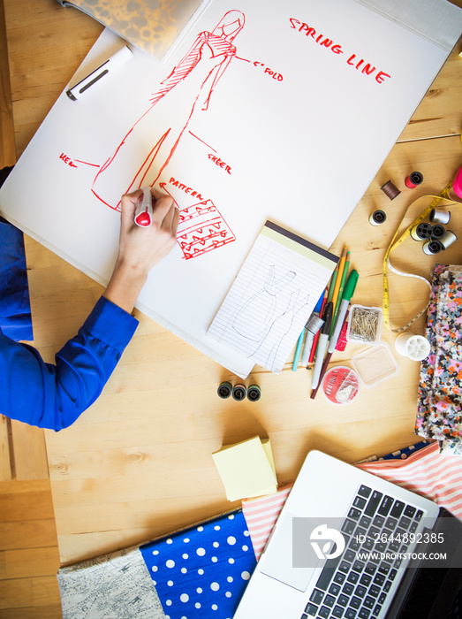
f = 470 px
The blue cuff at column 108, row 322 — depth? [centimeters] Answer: Maybe 71.5 cm.
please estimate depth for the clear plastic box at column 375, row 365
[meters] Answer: It's 0.753 m away.
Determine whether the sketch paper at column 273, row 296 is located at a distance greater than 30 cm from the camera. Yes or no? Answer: yes
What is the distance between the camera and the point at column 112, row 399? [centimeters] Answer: Estimated at 77.2 cm.
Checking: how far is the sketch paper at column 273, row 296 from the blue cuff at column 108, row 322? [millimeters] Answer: Somewhere around 252 mm.
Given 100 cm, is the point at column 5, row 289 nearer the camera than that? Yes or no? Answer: yes
